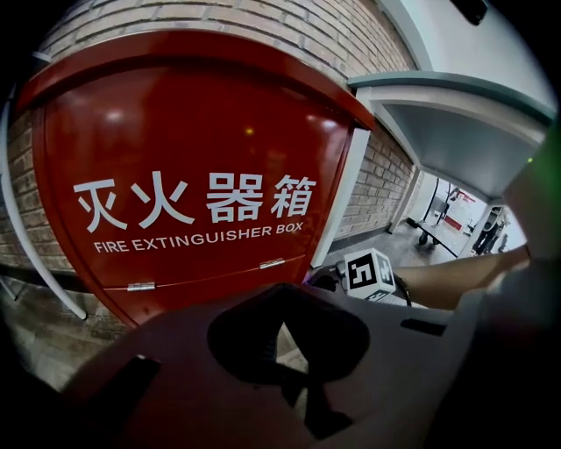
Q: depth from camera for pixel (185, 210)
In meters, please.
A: 0.089
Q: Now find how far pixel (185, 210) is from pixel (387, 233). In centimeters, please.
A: 153.6
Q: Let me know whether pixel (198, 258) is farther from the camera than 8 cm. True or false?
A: True.
